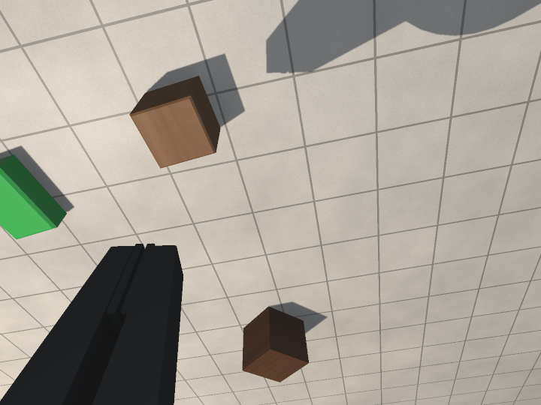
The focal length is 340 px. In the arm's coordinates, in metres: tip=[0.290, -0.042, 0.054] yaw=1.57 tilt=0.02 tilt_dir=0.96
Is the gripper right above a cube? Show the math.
Cube: at (177, 122)
Where the gripper would land: (185, 151)
Gap right in the picture ≈ -0.001 m
Gap up in the picture ≈ 0.014 m
Picture right, in the arm's axes = (cos(yaw), sin(yaw)) = (cos(1.57), sin(1.57)) = (0.001, 1.000)
Picture up, in the arm's axes = (-sin(yaw), cos(yaw)) = (-1.000, 0.001)
Move = gap right × picture right + gap up × picture up = -0.001 × (0.001, 1.000) + 0.014 × (-1.000, 0.001) = (-0.014, -0.001) m
Target = tip + move = (0.290, -0.042) + (-0.014, -0.001) = (0.276, -0.043) m
Distance to move = √((-0.014)² + (-0.001)²) = 0.014 m
Lined up (within 0.02 m)? 0.014 < 0.02, so yes
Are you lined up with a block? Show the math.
Block: at (25, 202)
Where the gripper would land: (185, 151)
Gap right in the picture ≈ -0.088 m
Gap up in the picture ≈ -0.033 m
Picture right, in the arm's axes = (cos(yaw), sin(yaw)) = (cos(1.57), sin(1.57)) = (0.001, 1.000)
Picture up, in the arm's axes = (-sin(yaw), cos(yaw)) = (-1.000, 0.001)
Move = gap right × picture right + gap up × picture up = -0.088 × (0.001, 1.000) + (-0.033) × (-1.000, 0.001) = (0.033, -0.088) m
Target = tip + move = (0.290, -0.042) + (0.033, -0.088) = (0.323, -0.130) m
Distance to move = √(0.033² + (-0.088)²) = 0.094 m
Lined up (within 0.02 m)? 0.094 ≥ 0.02, so no
